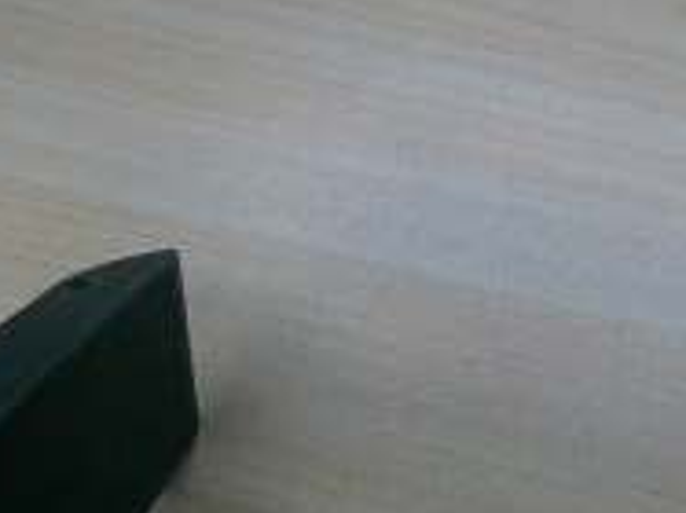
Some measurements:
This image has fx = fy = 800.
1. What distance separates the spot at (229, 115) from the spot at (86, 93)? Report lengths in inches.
0.6 inches.
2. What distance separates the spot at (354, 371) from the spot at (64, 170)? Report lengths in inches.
1.4 inches.
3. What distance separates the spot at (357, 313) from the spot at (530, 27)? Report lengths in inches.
1.5 inches.
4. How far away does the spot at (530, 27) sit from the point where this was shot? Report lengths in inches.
3.3 inches.
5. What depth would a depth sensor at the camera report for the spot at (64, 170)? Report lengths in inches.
3.3 inches.
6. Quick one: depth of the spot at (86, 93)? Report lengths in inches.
3.5 inches.
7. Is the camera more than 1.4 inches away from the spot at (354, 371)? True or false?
True.
